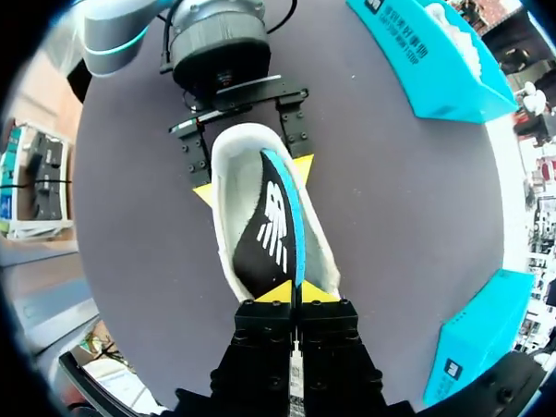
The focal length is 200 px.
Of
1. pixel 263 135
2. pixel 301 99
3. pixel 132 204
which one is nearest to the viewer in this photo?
pixel 263 135

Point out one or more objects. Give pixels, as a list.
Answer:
- insole (277, 225)

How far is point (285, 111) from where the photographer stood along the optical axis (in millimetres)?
160

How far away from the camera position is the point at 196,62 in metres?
0.084

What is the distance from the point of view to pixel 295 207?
0.377 feet

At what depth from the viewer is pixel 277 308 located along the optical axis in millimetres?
83

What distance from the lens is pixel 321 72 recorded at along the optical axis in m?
0.233

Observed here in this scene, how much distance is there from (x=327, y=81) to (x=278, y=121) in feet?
0.332

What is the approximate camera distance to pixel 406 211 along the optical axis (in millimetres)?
233

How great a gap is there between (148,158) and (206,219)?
12.7cm

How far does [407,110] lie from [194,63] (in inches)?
12.28

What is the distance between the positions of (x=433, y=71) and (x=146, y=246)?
47.8 centimetres

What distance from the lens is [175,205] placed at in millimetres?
222

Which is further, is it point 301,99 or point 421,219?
point 421,219

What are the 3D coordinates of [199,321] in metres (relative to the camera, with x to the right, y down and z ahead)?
(-0.111, 0.152, 0.219)

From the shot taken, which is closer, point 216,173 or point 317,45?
point 216,173

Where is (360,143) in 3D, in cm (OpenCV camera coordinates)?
(10.8, -8.7, 23.2)

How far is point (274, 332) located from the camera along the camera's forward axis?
0.230ft
